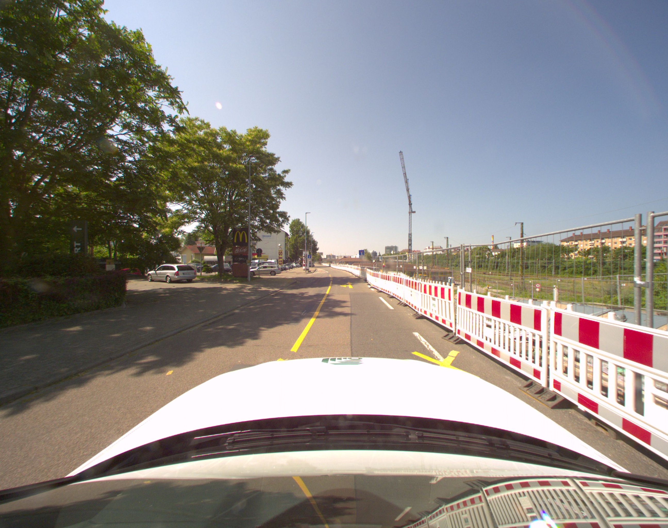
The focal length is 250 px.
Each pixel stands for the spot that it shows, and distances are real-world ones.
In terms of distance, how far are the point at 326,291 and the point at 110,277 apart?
9.09 meters

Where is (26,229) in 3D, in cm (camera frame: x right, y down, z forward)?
(-1179, -124, 944)

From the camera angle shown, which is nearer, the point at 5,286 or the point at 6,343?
the point at 6,343

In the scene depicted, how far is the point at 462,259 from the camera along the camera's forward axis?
572cm

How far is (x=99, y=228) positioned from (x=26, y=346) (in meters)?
7.80

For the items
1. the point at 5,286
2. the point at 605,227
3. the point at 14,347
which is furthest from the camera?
the point at 5,286

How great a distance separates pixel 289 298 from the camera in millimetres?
11614

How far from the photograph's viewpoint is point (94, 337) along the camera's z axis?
516 cm

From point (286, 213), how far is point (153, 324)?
2020 cm

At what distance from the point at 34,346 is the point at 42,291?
7.13ft

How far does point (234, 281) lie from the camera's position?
19.4 meters

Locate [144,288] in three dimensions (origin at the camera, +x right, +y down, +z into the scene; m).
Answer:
(-11.90, 1.56, 15.33)

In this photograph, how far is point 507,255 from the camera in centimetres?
415

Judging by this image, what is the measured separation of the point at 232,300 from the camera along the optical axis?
1085 centimetres

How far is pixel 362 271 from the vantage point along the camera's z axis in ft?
76.4

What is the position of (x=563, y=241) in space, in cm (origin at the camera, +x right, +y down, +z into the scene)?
(278, -26, 309)

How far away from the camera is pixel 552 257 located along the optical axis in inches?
135

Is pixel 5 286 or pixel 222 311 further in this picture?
pixel 222 311

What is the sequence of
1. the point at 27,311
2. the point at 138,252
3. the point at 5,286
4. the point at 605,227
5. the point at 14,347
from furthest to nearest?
1. the point at 138,252
2. the point at 27,311
3. the point at 5,286
4. the point at 14,347
5. the point at 605,227

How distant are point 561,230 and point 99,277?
11427 millimetres

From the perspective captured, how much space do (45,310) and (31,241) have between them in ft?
16.5

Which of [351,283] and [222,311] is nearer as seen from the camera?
[222,311]

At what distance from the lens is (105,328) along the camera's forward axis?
5.88 m
